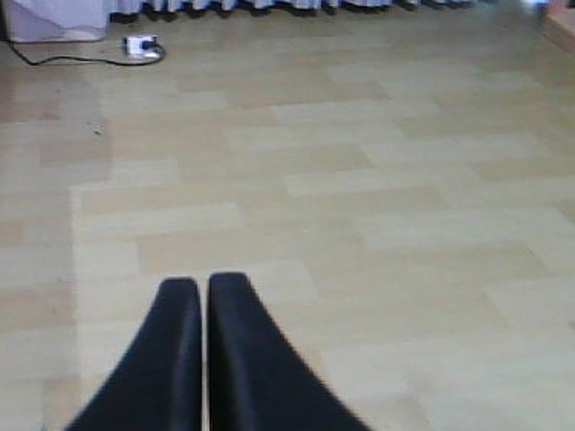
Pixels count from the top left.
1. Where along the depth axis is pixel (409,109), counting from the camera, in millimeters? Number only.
2072
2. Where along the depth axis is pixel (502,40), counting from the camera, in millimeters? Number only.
2530
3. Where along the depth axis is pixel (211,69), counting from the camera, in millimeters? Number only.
2407
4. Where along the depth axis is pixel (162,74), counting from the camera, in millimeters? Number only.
2350
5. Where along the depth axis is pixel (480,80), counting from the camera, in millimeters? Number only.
2261
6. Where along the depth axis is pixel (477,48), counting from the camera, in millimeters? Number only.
2466
